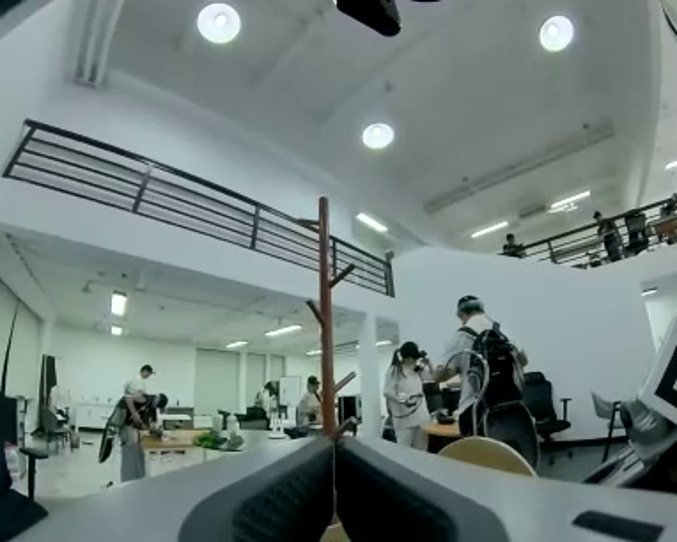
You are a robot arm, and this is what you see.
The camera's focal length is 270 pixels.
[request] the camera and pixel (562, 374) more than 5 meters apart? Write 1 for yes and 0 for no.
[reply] 0
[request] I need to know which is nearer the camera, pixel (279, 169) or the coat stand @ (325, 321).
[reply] the coat stand @ (325, 321)
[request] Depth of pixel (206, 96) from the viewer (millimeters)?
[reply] 3983 millimeters
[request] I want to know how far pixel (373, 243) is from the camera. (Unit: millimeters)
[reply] 6459 millimeters
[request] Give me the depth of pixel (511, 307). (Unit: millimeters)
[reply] 4266 millimeters
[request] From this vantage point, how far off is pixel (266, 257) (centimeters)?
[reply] 395.9 centimeters
